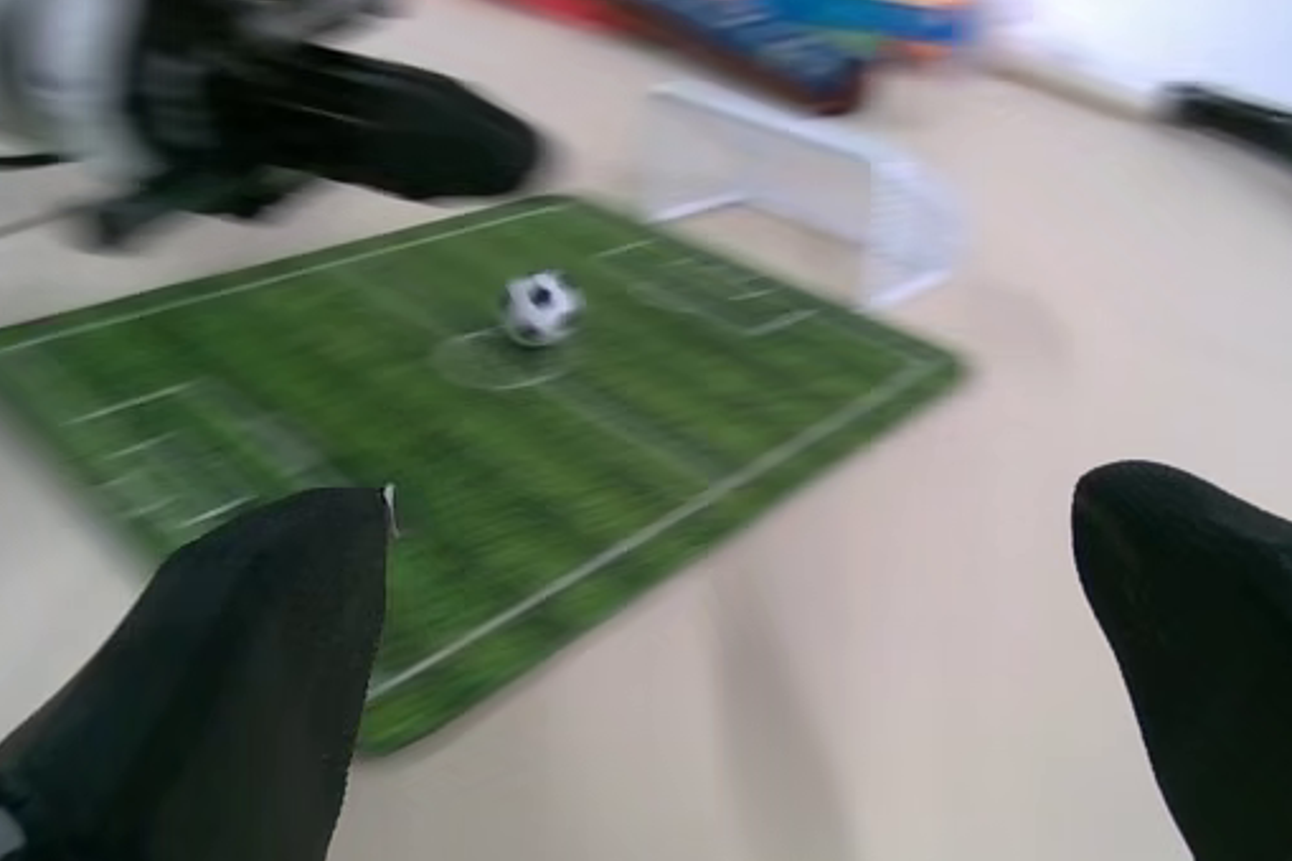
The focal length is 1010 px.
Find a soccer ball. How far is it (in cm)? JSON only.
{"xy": [541, 306], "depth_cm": 31.4}
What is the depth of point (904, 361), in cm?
33.1
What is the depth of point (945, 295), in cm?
38.4
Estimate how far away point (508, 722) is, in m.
0.183
